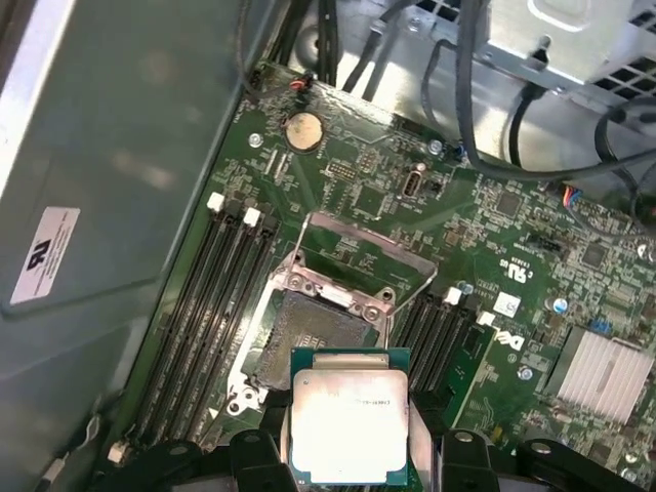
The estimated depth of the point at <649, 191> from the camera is 24.4 cm.
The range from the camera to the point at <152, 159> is 16.3 cm.
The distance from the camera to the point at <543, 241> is 22.7 cm.
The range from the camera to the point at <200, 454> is 10.0 cm.
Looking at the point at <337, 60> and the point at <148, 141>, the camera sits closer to the point at <148, 141>.
